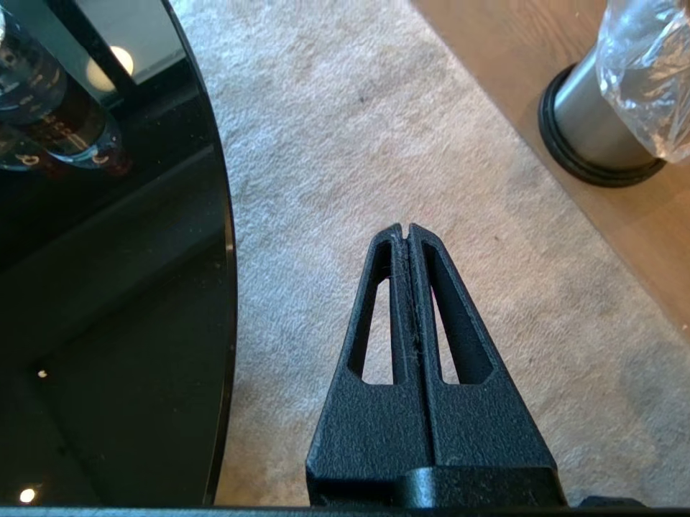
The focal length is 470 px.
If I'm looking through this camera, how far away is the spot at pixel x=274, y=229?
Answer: Measured from the camera, the spot at pixel x=274, y=229 is 743 mm away.
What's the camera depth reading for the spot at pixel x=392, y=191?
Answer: Relative to the camera, the spot at pixel x=392, y=191 sits at a depth of 755 mm.
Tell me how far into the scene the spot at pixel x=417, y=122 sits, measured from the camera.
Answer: The estimated depth of the spot at pixel x=417, y=122 from the camera is 784 mm.
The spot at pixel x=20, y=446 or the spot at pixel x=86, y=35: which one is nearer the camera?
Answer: Comparing the spot at pixel x=20, y=446 with the spot at pixel x=86, y=35, the nearer to the camera is the spot at pixel x=20, y=446.
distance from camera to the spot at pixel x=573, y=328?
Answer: Along the camera's viewing axis, the spot at pixel x=573, y=328 is 697 mm out.
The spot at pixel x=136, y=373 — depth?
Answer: The distance from the camera to the spot at pixel x=136, y=373 comes out to 259 mm.
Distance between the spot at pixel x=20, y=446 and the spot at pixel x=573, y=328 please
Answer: The distance of the spot at pixel x=20, y=446 from the spot at pixel x=573, y=328 is about 685 mm.
